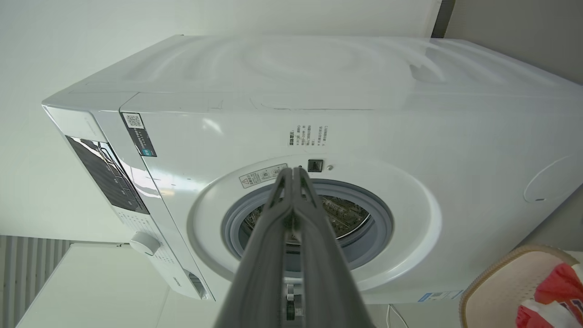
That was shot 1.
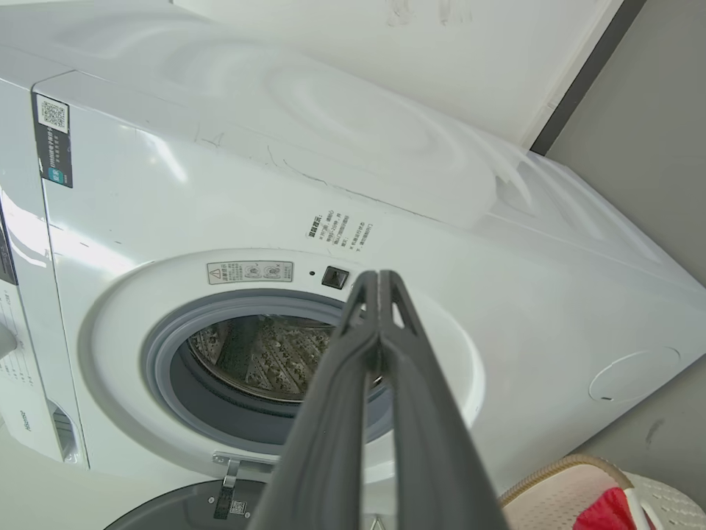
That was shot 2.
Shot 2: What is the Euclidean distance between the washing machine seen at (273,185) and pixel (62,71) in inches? About 7.0 in.
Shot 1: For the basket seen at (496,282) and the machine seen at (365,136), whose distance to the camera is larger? The basket.
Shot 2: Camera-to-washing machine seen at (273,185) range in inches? About 10.9 in.
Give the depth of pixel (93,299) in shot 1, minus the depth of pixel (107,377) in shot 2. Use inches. 25.5 in.
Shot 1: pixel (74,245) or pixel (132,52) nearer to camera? Pixel (132,52).
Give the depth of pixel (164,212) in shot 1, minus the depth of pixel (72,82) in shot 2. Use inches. 4.7 in.
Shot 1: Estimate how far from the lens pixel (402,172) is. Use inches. About 12.6 in.
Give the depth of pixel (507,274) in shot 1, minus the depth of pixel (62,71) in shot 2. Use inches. 4.6 in.
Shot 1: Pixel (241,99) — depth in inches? About 11.2 in.
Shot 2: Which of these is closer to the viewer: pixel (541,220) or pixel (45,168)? Pixel (45,168).
